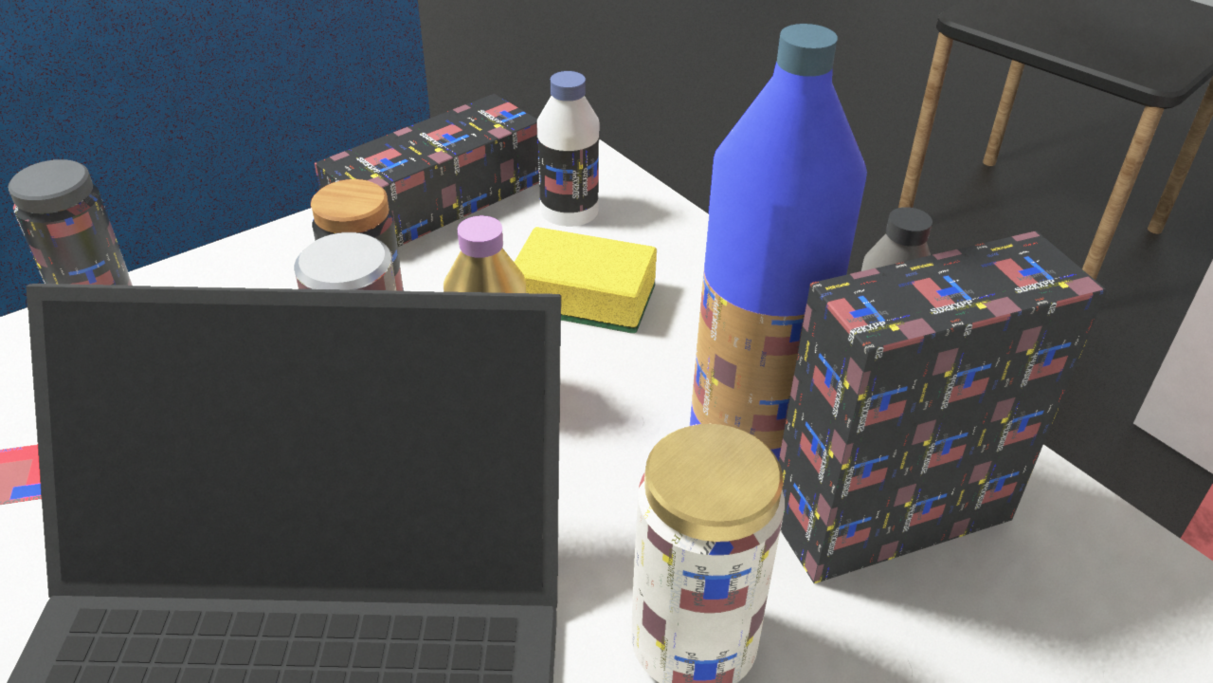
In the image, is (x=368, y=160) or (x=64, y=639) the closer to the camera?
(x=64, y=639)

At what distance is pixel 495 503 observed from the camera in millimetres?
621

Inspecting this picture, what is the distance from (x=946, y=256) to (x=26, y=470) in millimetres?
628

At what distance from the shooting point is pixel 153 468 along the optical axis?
0.619 meters

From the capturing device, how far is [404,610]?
628 millimetres

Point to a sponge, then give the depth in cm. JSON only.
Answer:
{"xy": [590, 276], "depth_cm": 83.6}

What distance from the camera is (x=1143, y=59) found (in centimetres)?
174.8

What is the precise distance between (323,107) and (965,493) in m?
0.969

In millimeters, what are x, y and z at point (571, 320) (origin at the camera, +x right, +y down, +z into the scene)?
(-28, -17, 852)

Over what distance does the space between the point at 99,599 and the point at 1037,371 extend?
1.885 ft

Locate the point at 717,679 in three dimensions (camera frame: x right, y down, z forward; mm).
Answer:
(63, 191, 588)

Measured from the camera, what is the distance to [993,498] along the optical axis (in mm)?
674

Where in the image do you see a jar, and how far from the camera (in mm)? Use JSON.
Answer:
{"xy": [66, 225], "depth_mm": 774}

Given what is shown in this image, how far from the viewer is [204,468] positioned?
61.9 centimetres

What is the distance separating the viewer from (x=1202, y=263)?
209.1 centimetres

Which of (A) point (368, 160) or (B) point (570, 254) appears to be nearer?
(B) point (570, 254)

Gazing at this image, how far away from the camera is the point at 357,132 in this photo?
1371 mm

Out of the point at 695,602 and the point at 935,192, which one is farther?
the point at 935,192

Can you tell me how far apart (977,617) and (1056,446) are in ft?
3.842
